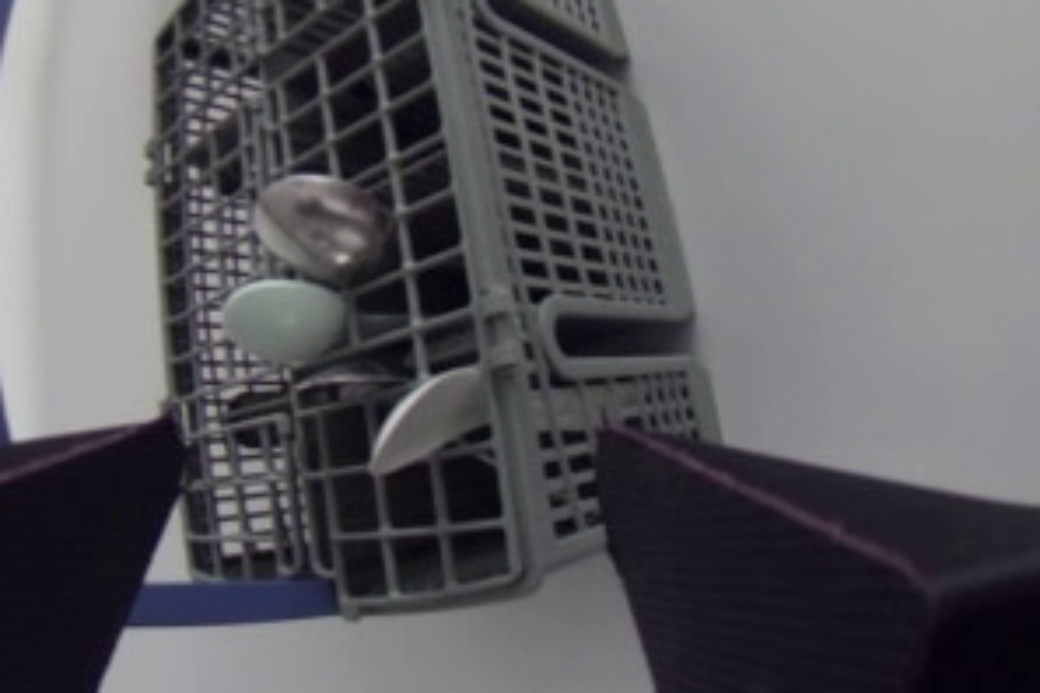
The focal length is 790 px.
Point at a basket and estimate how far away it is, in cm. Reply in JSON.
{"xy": [390, 54], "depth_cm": 20.8}
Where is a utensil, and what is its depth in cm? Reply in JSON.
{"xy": [320, 218], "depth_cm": 19.4}
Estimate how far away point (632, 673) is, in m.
0.256
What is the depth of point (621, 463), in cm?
9.6
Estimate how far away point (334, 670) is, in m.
0.367
